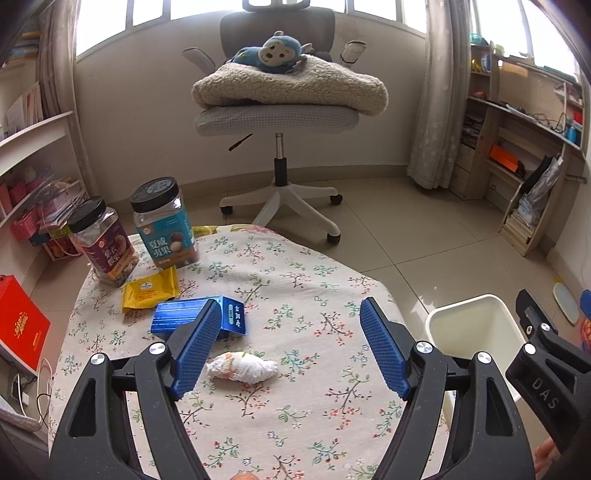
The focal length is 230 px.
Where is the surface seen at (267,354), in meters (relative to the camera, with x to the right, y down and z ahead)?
(-0.031, 0.146, 0.279)

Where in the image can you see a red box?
[20,325]

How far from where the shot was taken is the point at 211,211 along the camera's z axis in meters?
1.087

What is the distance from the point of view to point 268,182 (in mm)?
1291

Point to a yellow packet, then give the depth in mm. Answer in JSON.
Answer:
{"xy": [150, 290], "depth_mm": 340}

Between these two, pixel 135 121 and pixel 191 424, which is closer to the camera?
pixel 191 424

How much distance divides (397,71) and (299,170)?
0.919m

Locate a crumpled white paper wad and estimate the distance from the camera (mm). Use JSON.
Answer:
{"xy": [242, 367], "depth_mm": 237}

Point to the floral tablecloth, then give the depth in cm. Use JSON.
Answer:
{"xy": [296, 281], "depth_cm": 37.3}

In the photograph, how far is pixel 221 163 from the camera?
1165mm

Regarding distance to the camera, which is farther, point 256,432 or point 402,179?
point 402,179

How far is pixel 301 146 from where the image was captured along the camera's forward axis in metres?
1.207

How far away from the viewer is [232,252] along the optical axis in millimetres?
436

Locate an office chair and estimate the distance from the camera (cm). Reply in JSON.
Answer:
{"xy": [277, 118], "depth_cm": 52.0}

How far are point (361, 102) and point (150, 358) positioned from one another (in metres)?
0.657

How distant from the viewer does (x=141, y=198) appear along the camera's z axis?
31.4 cm

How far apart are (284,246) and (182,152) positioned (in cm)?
95.9

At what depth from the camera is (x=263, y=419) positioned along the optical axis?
0.208 meters

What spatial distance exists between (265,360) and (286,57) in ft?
2.288

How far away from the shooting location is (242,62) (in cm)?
52.4

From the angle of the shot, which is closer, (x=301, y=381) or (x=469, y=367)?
(x=469, y=367)

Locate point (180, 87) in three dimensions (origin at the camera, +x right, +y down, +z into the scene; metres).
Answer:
(-0.552, -0.788, 0.838)

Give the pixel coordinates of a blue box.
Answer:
(190,317)
